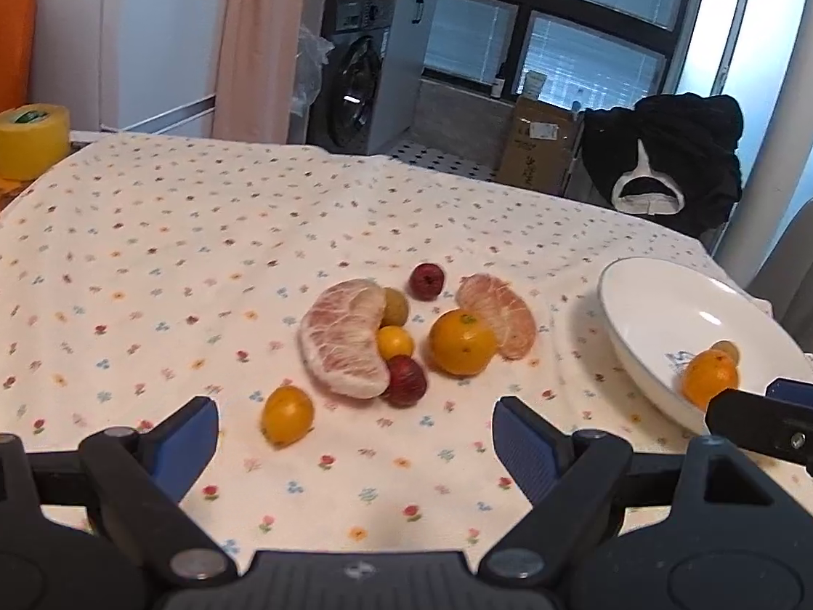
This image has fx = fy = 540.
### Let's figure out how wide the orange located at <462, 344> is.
It measures about 3.8 cm.

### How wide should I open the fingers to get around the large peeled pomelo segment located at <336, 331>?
Around 4.0 cm across.

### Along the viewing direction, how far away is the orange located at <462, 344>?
Roughly 29.3 cm.

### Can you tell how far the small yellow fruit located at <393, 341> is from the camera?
Roughly 29.3 cm.

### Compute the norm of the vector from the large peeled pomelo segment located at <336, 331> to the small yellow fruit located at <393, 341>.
About 3.1 cm, straight-line.

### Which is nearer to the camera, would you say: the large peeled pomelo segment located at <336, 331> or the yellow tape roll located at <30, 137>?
The large peeled pomelo segment sits closer.

